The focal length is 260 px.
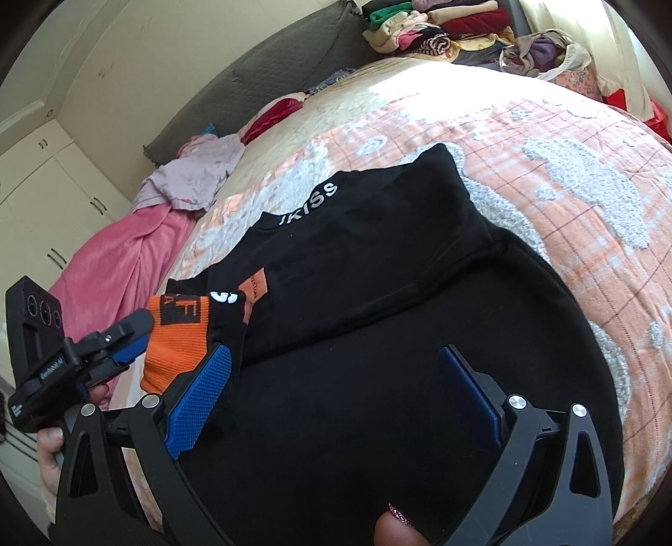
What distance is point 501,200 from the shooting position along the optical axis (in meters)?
0.183

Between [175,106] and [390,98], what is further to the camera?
[175,106]

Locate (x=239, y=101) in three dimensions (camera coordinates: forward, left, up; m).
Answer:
(1.557, 0.727, 1.334)

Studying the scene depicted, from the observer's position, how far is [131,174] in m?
1.917

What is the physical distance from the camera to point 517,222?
16.1cm

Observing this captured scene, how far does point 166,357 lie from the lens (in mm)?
147

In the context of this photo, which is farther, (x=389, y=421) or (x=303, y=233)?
(x=303, y=233)

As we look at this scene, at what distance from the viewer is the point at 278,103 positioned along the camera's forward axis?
4.161 ft

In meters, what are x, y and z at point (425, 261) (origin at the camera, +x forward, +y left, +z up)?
(0.186, -0.069, 0.011)

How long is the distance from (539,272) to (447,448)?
0.372ft

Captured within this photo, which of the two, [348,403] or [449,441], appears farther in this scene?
[348,403]

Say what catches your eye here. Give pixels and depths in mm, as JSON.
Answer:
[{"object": "lilac garment", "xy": [198, 171], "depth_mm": 927}, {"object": "orange cuff", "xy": [171, 336], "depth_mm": 156}, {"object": "pink sheet", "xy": [123, 269], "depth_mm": 538}]

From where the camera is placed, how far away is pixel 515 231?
15.7 cm

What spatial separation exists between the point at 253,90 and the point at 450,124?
6.085 feet

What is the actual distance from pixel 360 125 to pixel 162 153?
213.3 centimetres

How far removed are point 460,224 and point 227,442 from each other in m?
0.256

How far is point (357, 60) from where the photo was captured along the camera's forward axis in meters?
1.364

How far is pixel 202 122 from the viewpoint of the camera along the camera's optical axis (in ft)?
5.324
